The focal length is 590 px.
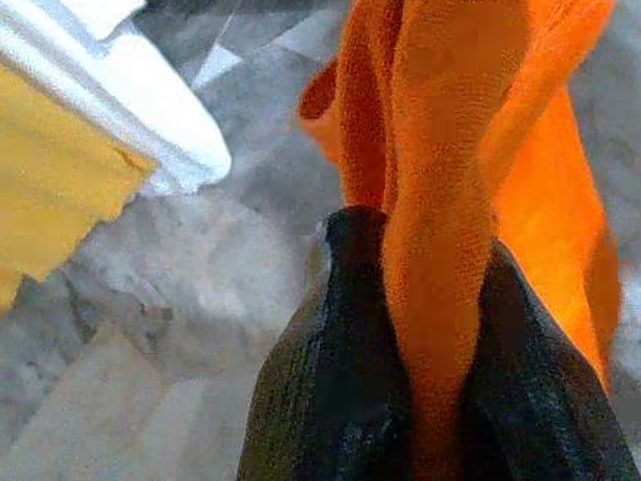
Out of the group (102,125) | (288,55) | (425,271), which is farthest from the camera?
(288,55)

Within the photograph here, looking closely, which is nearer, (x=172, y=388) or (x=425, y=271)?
(x=425, y=271)

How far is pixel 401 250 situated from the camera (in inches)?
2.51

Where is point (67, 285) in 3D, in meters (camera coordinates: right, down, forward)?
(-0.471, 0.083, 1.142)

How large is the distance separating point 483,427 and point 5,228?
1.001 metres

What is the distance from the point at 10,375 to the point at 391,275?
1.216 metres

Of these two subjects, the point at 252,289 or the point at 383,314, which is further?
the point at 252,289

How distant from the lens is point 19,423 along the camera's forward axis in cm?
106.1

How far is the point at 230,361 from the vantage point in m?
0.930

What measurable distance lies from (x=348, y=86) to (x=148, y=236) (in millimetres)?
1058

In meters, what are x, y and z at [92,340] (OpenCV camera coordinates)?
(-0.395, 0.173, 1.063)

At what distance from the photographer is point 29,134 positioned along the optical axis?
853mm

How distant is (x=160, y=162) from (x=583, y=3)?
98.2cm

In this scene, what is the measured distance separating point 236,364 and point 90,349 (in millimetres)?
299

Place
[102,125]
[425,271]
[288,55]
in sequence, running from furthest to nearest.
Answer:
[288,55]
[102,125]
[425,271]

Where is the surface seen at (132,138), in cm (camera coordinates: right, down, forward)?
(-29.8, -16.3, 95.6)

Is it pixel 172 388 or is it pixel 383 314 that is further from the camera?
pixel 172 388

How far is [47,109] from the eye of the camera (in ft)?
2.763

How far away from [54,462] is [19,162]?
48.8cm

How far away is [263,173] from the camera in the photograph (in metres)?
1.043

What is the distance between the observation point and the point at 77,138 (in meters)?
0.892

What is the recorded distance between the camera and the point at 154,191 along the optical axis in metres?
1.117

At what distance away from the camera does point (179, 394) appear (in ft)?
3.110
